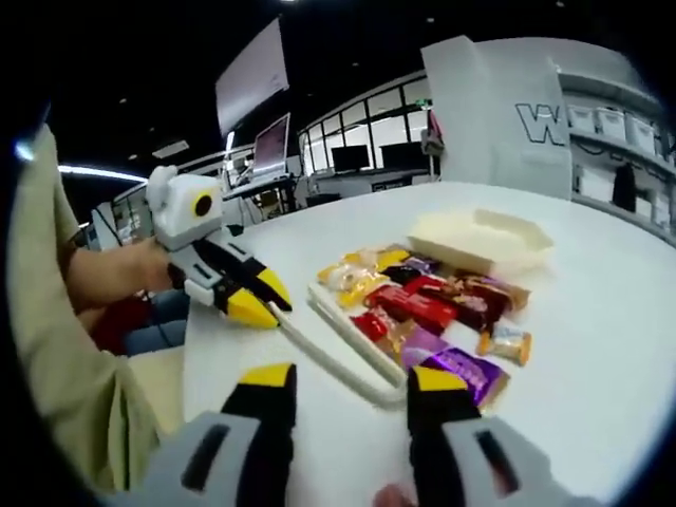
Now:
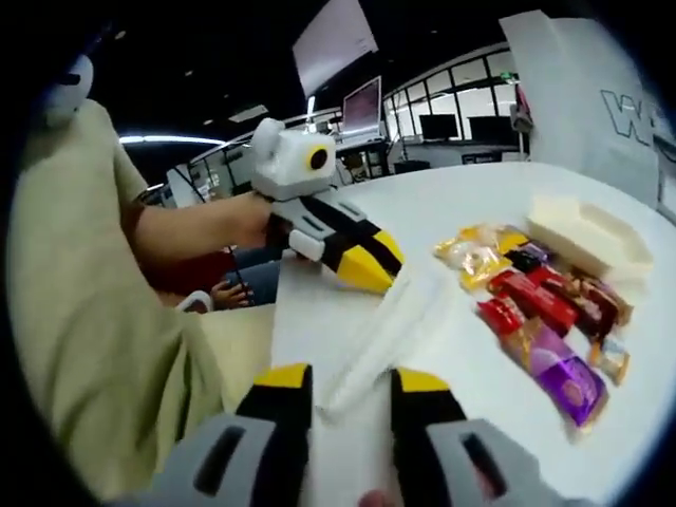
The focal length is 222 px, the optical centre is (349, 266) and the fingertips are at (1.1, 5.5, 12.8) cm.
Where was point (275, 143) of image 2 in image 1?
[165, 192]
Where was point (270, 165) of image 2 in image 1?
[162, 215]
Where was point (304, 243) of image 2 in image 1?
[197, 292]
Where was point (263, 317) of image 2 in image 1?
[179, 359]
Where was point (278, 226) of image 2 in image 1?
[177, 274]
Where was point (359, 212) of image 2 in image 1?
[246, 251]
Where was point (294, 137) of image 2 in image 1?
[180, 187]
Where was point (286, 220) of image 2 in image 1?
[180, 269]
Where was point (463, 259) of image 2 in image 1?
[340, 281]
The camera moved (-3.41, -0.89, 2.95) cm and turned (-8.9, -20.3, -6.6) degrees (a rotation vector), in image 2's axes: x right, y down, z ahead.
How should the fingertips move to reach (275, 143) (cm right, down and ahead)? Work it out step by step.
Same point in image 1: (165, 192)
Lens distortion: too large to triangulate
Depth by eye ≈ 17.8 cm
Right of the camera ≈ -7.0 cm
Down from the camera ≈ -11.6 cm
From the fingertips = (right, down, depth) - fingertips = (-7.0, -11.6, 17.8) - (1.1, 5.5, 12.8) = (-8.1, -17.1, 5.0) cm
Between the fingers? no
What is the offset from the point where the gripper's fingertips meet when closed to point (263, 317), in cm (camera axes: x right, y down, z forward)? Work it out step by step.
Same point in image 1: (179, 359)
Lens distortion: too large to triangulate
Depth by eye ≈ 27.8 cm
Right of the camera ≈ -11.6 cm
Down from the camera ≈ 6.9 cm
From the fingertips = (right, down, depth) - fingertips = (-11.6, 6.9, 27.8) - (1.1, 5.5, 12.8) = (-12.7, 1.4, 15.0) cm
Between the fingers? no
